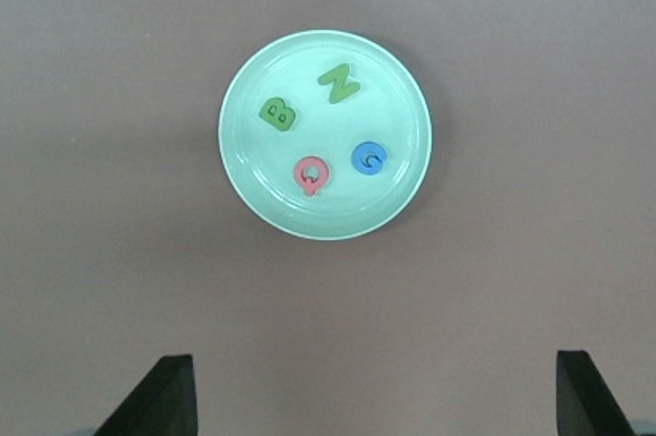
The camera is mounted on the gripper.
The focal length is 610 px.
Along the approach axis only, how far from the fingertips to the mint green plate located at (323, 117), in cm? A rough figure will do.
43
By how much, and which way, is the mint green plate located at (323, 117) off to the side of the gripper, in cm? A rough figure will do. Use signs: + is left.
+7
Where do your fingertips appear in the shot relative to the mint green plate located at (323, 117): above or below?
below
